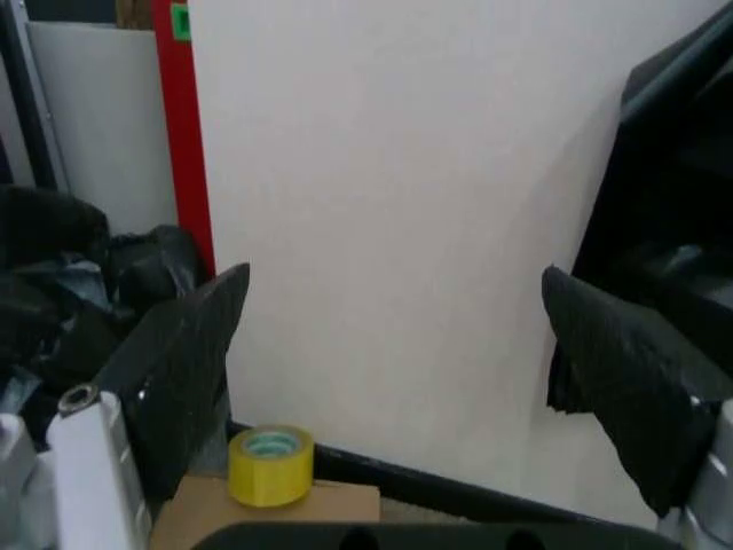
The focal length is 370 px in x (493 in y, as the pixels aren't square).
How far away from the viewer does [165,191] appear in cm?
73.3

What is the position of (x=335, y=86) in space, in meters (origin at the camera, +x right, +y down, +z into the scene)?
(-0.035, -0.165, 0.427)

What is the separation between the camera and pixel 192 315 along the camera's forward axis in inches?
3.61

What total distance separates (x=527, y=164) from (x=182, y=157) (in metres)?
0.554

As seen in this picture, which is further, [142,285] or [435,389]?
[142,285]

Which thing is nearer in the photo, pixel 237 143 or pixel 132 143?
pixel 237 143

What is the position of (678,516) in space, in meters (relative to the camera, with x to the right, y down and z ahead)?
(0.066, 0.038, 0.078)

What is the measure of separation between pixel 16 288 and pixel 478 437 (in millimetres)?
561

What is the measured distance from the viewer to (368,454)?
1.909 feet

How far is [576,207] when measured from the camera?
406 mm

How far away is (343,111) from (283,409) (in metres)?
0.359

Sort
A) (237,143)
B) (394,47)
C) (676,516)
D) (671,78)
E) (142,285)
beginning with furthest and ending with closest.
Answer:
1. (142,285)
2. (237,143)
3. (394,47)
4. (671,78)
5. (676,516)

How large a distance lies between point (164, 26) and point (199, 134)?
135 millimetres

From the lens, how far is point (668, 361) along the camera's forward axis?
0.081 meters

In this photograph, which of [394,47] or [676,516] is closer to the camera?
[676,516]

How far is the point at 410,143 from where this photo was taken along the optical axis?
42.6 centimetres

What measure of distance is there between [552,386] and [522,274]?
0.332 feet

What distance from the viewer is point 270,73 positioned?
439 millimetres

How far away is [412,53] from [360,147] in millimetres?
97

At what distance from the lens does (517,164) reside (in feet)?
1.333

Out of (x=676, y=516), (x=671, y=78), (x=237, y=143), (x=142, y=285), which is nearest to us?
(x=676, y=516)

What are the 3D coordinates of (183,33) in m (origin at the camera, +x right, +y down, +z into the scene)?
(-0.289, -0.289, 0.581)

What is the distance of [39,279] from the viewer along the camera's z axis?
406 mm
